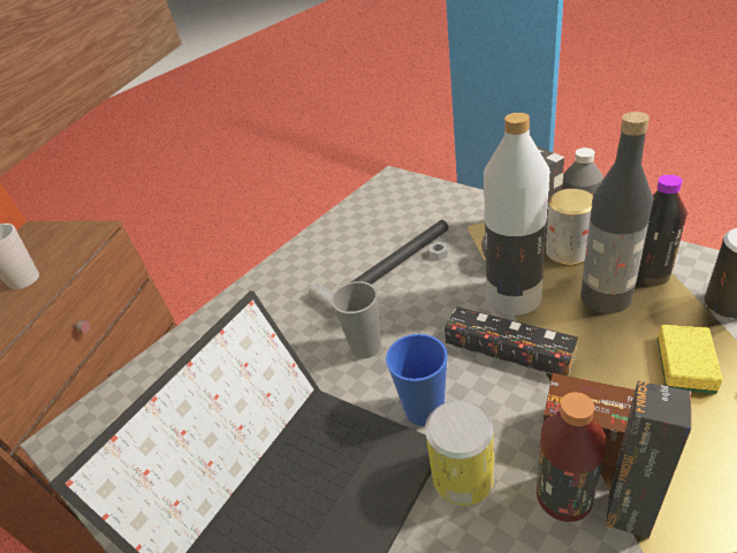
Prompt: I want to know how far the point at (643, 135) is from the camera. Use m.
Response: approximately 0.665 m

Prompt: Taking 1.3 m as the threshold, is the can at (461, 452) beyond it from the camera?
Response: no

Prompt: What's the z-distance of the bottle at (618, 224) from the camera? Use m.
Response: approximately 0.722 m

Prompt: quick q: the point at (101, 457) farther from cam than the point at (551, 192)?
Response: no

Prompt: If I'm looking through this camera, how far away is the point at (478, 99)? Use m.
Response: approximately 2.087 m

